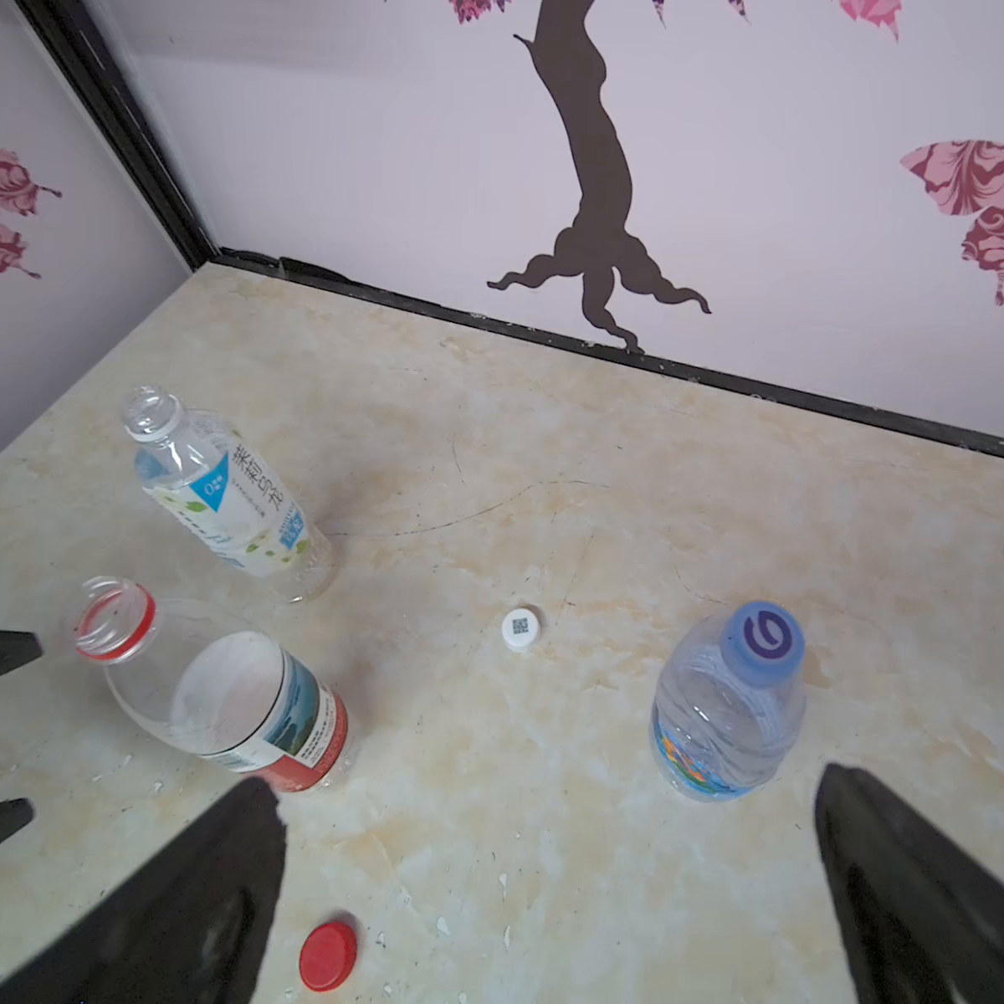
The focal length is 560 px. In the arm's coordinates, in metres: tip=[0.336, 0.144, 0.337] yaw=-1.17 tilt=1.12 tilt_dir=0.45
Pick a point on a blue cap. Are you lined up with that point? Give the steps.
Blue cap: pixel (761, 642)
Going straight down, the gripper lands at: (597, 908)
Offset right in the image ≈ 0.075 m
Offset up in the image ≈ 0.076 m
Image right, in the arm's axes = (cos(yaw), sin(yaw)) = (cos(-1.17), sin(-1.17)) = (0.390, -0.921)
Image up, in the arm's axes = (-sin(yaw), cos(yaw)) = (0.921, 0.390)
Move = offset right × image right + offset up × image up = 0.075 × (0.390, -0.921) + 0.076 × (0.921, 0.390) = (0.099, -0.039) m
New position = tip + move = (0.336, 0.144) + (0.099, -0.039) = (0.435, 0.105) m
Length of the move = √(0.099² + (-0.039)²) = 0.106 m
Lined up (within 0.02 m)? 0.106 ≥ 0.02, so no
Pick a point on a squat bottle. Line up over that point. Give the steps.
Squat bottle: pixel (698, 765)
Going straight down, the gripper lands at: (597, 908)
Offset right in the image ≈ 0.060 m
Offset up in the image ≈ 0.057 m
Image right, in the arm's axes = (cos(yaw), sin(yaw)) = (cos(-1.17), sin(-1.17)) = (0.390, -0.921)
Image up, in the arm's axes = (-sin(yaw), cos(yaw)) = (0.921, 0.390)
Move = offset right × image right + offset up × image up = 0.060 × (0.390, -0.921) + 0.057 × (0.921, 0.390) = (0.076, -0.033) m
New position = tip + move = (0.336, 0.144) + (0.076, -0.033) = (0.412, 0.111) m
Length of the move = √(0.076² + (-0.033)²) = 0.083 m
Lined up before the move (within 0.02 m)? 0.083 ≥ 0.02, so no
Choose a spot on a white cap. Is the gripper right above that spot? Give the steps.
White cap: pixel (519, 627)
Going straight down, the gripper lands at: (597, 908)
Offset right in the image ≈ -0.055 m
Offset up in the image ≈ 0.165 m
Image right, in the arm's axes = (cos(yaw), sin(yaw)) = (cos(-1.17), sin(-1.17)) = (0.390, -0.921)
Image up, in the arm's axes = (-sin(yaw), cos(yaw)) = (0.921, 0.390)
Move = offset right × image right + offset up × image up = -0.055 × (0.390, -0.921) + 0.165 × (0.921, 0.390) = (0.131, 0.115) m
New position = tip + move = (0.336, 0.144) + (0.131, 0.115) = (0.467, 0.259) m
Length of the move = √(0.131² + 0.115²) = 0.174 m
Lined up (within 0.02 m)? 0.174 ≥ 0.02, so no
